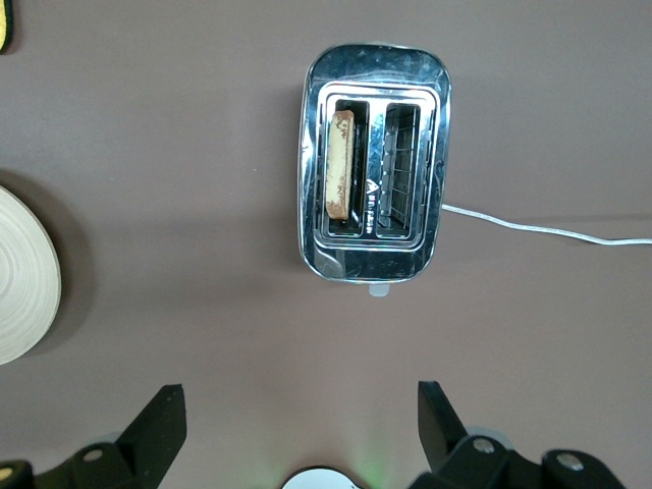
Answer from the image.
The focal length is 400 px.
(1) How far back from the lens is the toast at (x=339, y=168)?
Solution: 0.418m
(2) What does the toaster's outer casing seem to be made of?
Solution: Shiny metal, like chrome.
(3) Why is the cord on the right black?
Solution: It isn't black; it's white.
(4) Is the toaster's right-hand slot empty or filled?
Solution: Empty.
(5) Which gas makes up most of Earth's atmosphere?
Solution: Nitrogen.
